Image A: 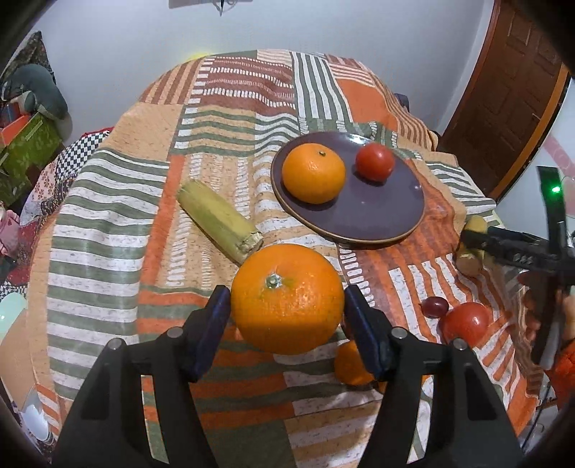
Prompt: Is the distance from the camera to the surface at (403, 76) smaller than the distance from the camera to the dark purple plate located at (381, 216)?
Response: No

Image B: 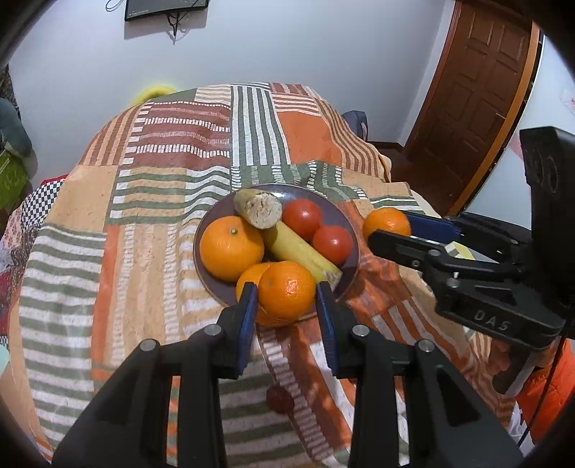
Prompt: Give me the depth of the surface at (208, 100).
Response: 40.4 cm

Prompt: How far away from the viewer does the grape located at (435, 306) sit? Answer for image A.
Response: 15.8 cm

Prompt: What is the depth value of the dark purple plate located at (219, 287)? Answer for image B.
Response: 21.1 cm

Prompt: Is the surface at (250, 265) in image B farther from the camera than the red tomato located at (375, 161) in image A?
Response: No

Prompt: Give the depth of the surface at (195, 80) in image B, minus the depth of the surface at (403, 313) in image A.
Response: 70.7 cm

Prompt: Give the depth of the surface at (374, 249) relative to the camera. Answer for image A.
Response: 20.7 cm

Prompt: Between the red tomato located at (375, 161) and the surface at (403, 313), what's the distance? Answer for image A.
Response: 17.4 cm

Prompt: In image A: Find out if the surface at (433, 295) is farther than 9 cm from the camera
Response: Yes

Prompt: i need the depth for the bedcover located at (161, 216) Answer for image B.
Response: 27.1 cm

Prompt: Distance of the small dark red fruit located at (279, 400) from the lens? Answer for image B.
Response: 14.6 cm

